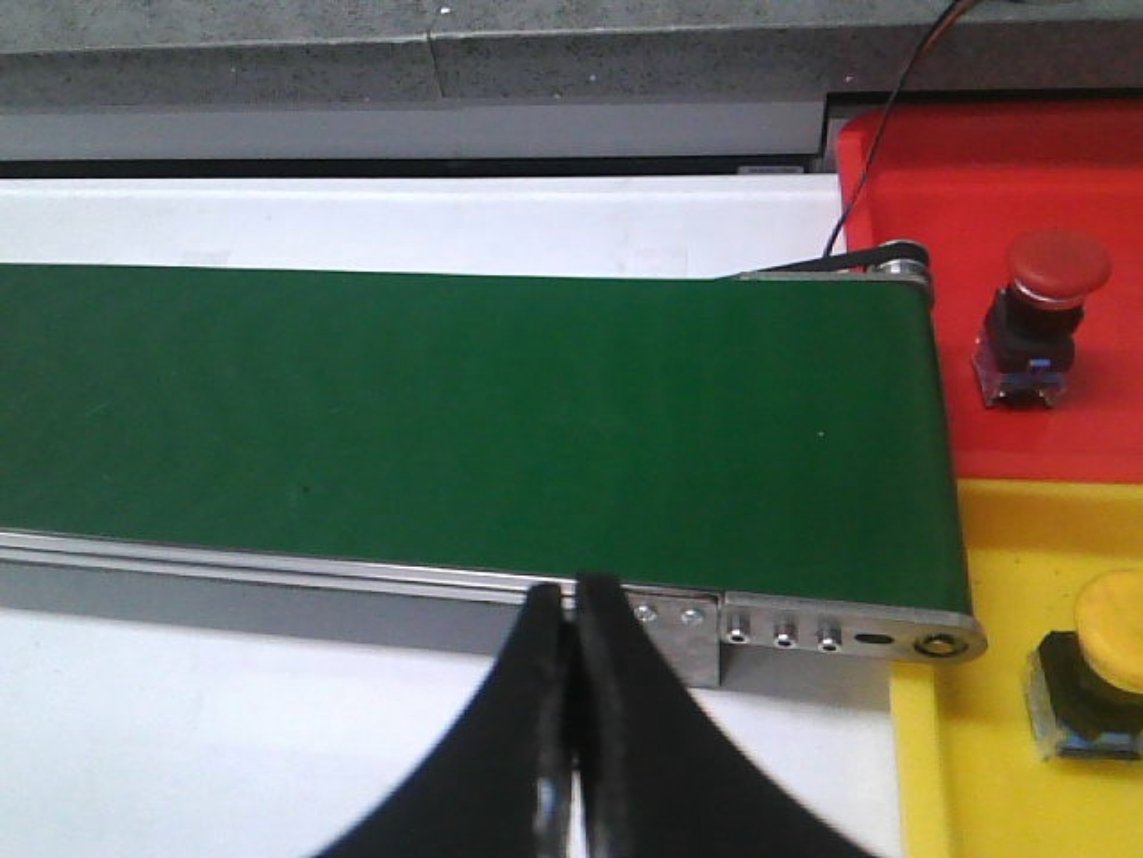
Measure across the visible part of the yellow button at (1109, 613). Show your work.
True span ≈ 3.2 cm
Edges: (1109, 572), (1109, 681)
Span in the image = 681 - 572 = 109 px
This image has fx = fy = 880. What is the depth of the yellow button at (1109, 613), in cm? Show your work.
Depth = focal length * true span / span in the image = 880 * 3.2 / 109 = 25.8 cm
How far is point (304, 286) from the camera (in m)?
0.406
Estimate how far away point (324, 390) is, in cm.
36.3
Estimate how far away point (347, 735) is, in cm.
34.1
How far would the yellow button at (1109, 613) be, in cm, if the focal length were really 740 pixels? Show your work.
Depth = focal length * true span / span in the image = 740 * 3.2 / 109 = 21.7 cm
